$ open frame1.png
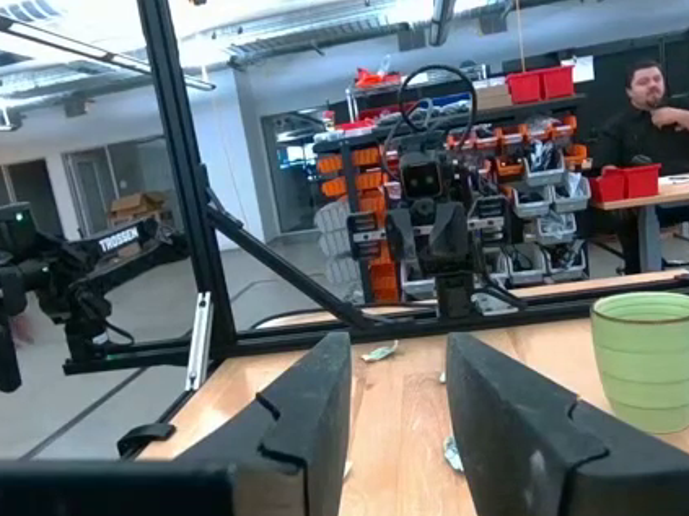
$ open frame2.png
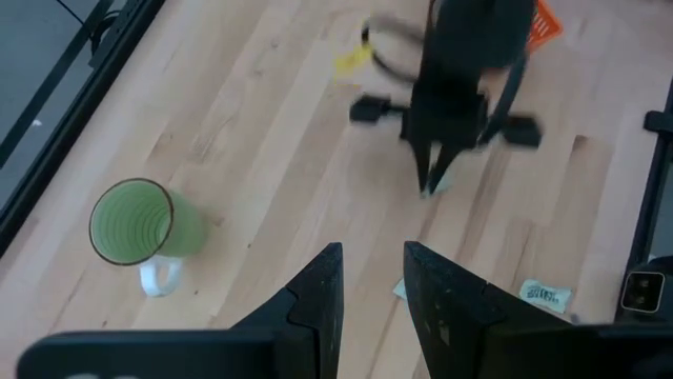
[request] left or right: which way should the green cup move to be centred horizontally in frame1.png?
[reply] left
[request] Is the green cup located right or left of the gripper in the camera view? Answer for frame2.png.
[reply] left
